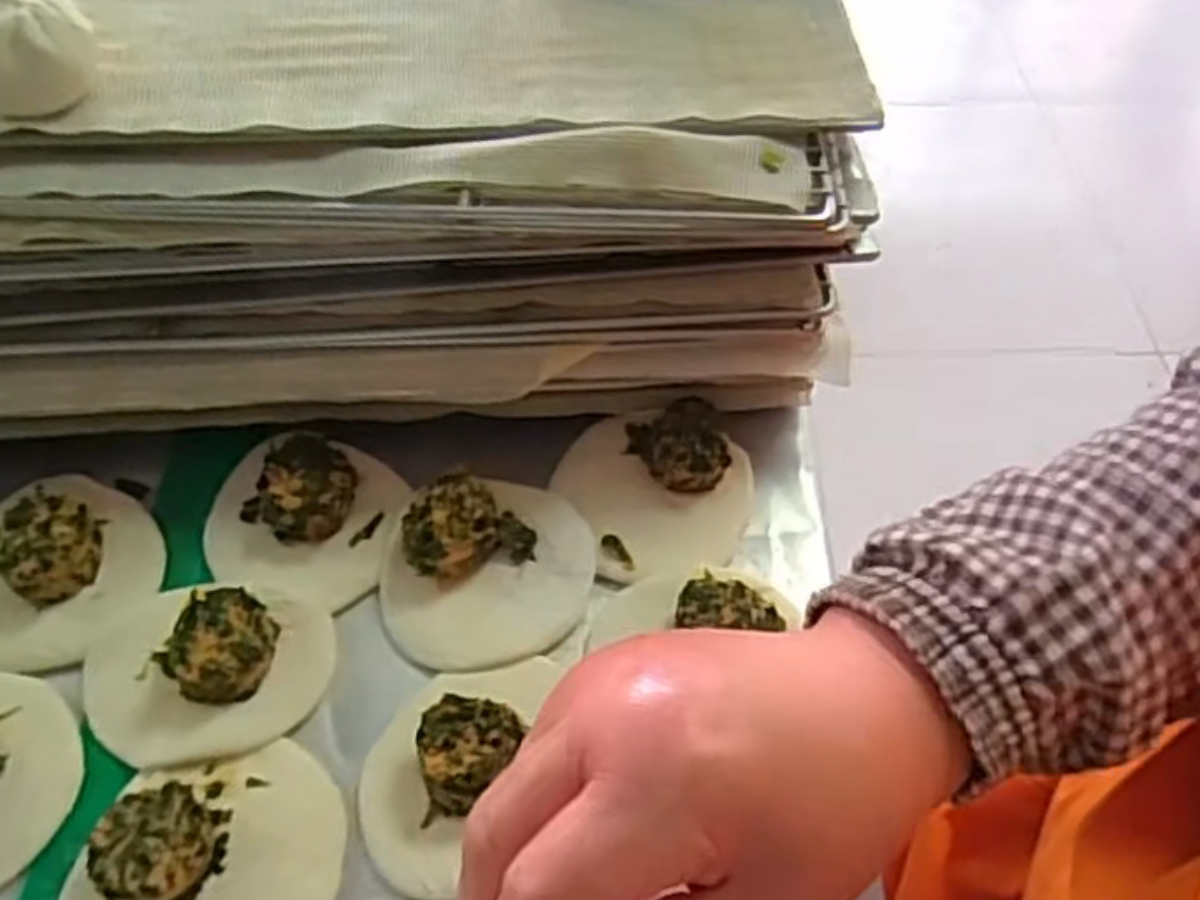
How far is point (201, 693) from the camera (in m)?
0.41
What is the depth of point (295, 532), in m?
0.46
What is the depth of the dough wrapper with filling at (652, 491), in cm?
49.0
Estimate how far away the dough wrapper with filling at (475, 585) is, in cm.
46.0
